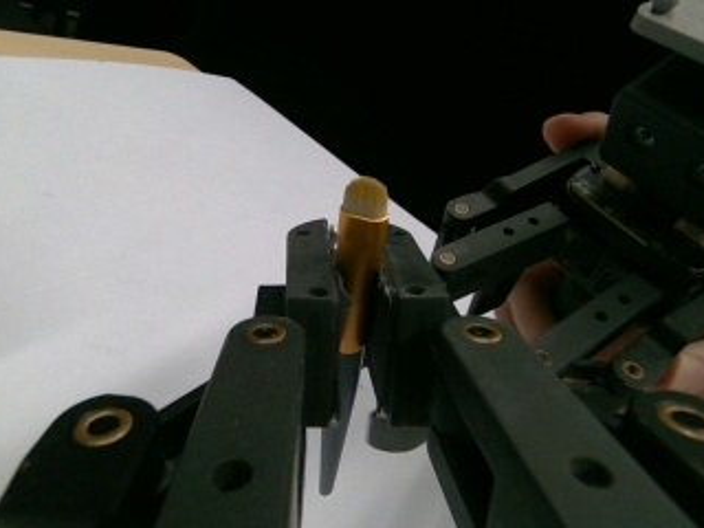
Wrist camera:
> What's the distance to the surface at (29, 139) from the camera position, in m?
0.303
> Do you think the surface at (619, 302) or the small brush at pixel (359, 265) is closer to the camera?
small brush at pixel (359, 265)
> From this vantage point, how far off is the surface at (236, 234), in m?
0.347
